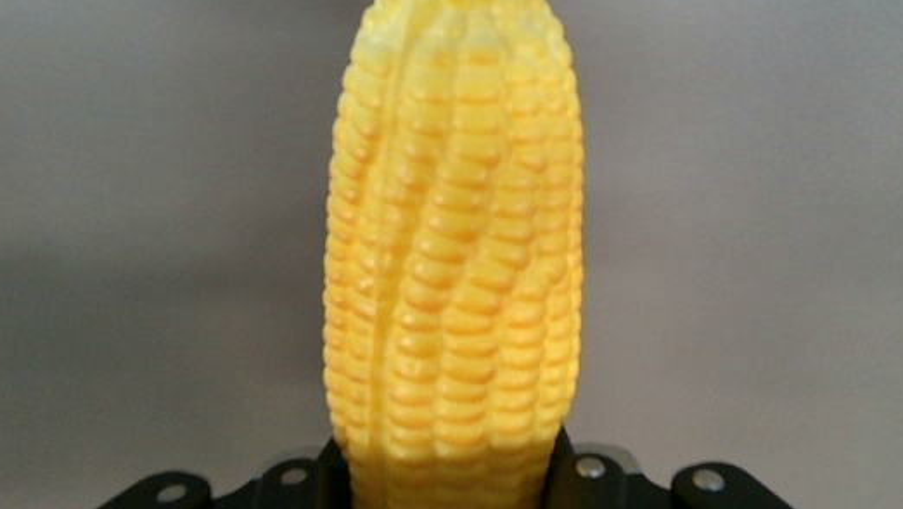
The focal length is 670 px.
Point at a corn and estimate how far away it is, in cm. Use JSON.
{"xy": [454, 248], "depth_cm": 10.6}
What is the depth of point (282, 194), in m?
0.252
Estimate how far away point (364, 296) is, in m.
0.110
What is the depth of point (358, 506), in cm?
12.3
